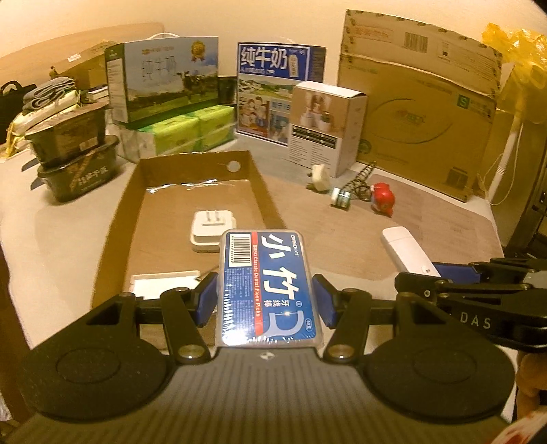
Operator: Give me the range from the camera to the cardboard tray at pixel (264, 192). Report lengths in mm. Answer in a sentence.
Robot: In this image, the depth of the cardboard tray at pixel (264, 192) is roughly 382 mm.
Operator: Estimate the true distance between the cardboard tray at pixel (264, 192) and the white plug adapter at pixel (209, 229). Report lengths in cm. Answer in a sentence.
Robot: Between the cardboard tray at pixel (264, 192) and the white plug adapter at pixel (209, 229), the distance is 10.2 cm.
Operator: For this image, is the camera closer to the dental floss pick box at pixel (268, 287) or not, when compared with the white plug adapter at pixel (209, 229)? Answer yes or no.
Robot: Yes.
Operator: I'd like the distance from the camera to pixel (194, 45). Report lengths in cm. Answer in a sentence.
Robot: From the viewpoint of this photo, pixel (194, 45) is 50.0 cm away.
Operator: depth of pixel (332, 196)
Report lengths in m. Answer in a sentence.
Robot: The camera sees pixel (332, 196) at a depth of 0.443 m.
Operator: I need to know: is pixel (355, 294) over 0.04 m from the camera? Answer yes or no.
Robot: Yes.
